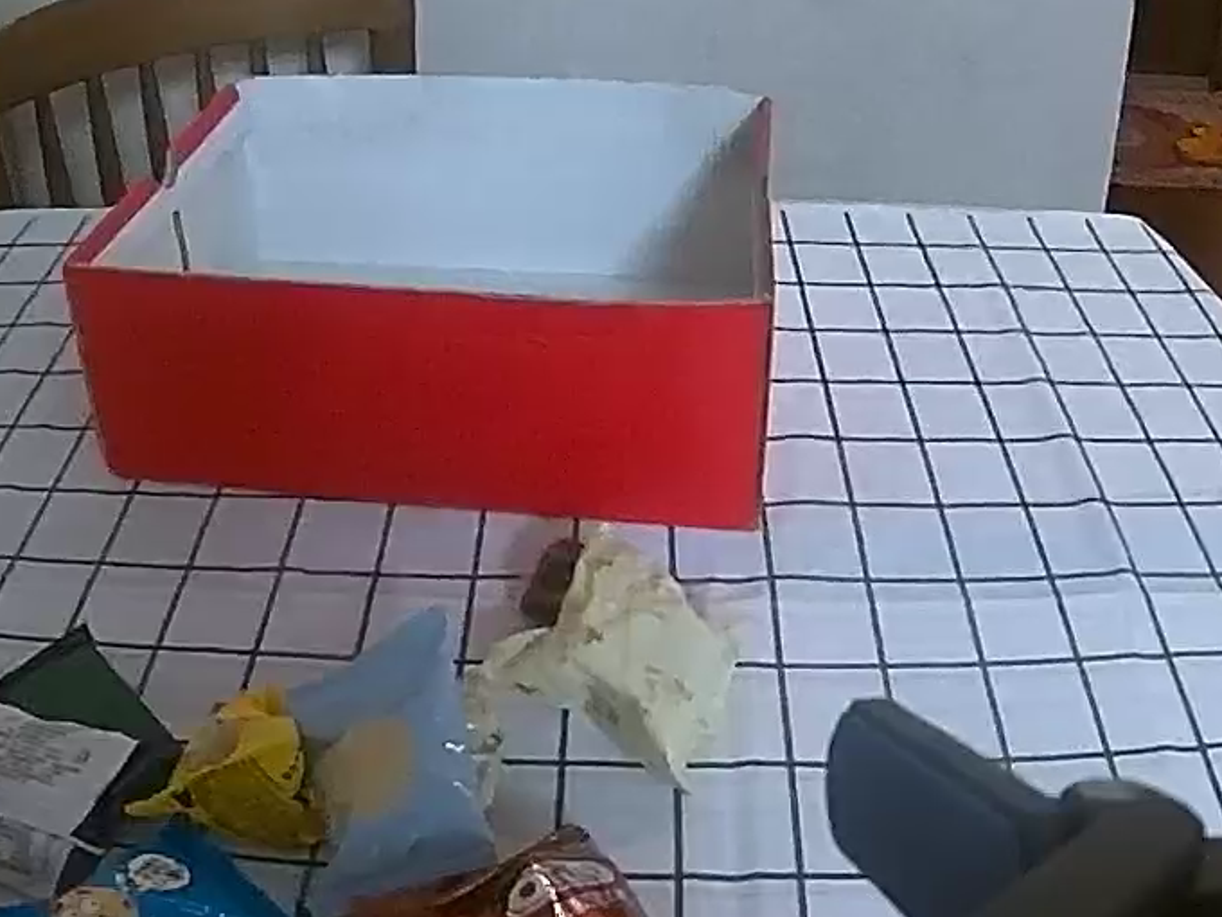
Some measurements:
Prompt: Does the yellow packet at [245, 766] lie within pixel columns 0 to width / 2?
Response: yes

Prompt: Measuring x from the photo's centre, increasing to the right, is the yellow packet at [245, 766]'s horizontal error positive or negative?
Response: negative

